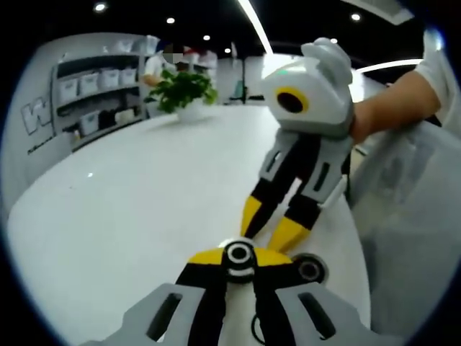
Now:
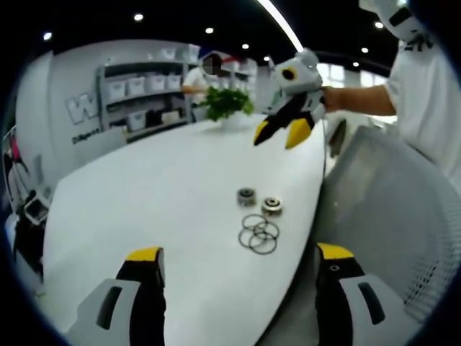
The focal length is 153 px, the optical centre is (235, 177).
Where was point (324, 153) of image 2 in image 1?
hidden
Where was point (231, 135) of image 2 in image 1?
[190, 128]
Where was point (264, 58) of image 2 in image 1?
[225, 50]
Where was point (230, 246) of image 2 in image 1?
out of view
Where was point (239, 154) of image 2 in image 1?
[204, 154]
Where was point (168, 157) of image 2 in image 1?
[104, 168]
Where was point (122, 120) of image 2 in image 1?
[75, 125]
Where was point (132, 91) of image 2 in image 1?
[84, 90]
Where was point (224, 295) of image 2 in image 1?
out of view
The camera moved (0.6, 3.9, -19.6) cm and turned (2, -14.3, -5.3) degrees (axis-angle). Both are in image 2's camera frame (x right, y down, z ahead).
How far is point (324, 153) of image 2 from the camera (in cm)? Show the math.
Match in image 1: hidden, so can't triangulate
Depth ≈ 56.1 cm
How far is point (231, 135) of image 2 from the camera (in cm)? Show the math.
Match in image 1: (190, 128)
Lens distortion: small
With the camera's turn undone = (190, 128) rotated by (-2, 14.3, 5.3) degrees = (234, 133)
Shift in x = 234 - 231 = 3 px, too small to triangulate
Depth ≈ 84.5 cm
